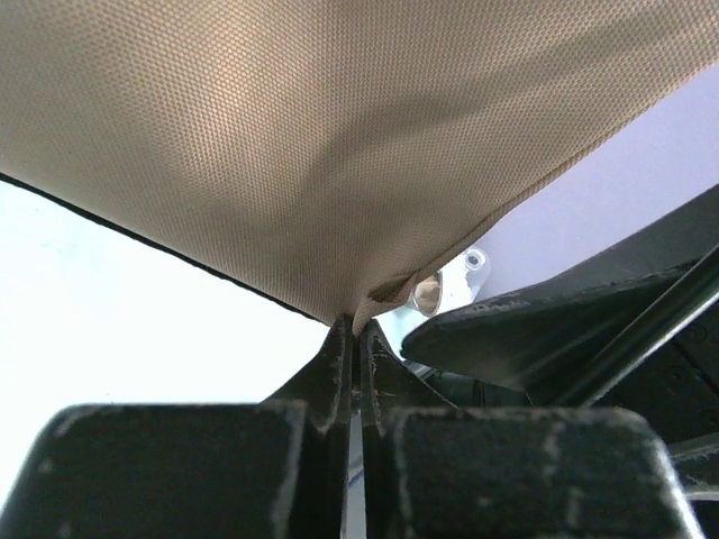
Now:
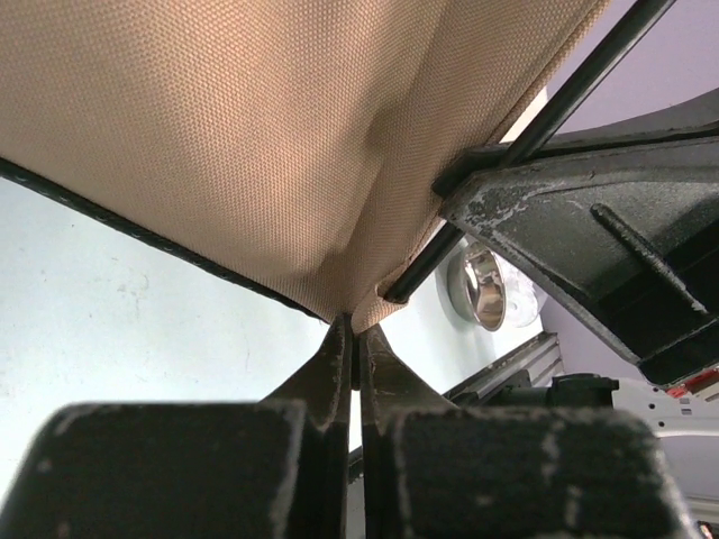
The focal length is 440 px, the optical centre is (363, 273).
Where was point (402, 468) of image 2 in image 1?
on the gripper
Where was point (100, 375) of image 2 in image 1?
[16, 340]
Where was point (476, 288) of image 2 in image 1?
hidden
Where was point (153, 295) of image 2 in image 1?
[83, 255]
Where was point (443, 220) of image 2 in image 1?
moved
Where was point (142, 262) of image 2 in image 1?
[71, 217]
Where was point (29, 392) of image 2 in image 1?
out of view
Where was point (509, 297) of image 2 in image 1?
[445, 285]
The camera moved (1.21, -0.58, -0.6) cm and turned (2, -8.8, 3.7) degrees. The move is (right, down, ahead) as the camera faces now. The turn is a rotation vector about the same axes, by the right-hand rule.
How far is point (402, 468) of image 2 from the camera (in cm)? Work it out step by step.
Match in image 1: it moves with the camera, so can't triangulate
Depth by eye ≈ 3.2 cm
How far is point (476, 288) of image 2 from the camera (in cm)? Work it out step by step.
Match in image 1: hidden, so can't triangulate
Depth by eye ≈ 59.4 cm
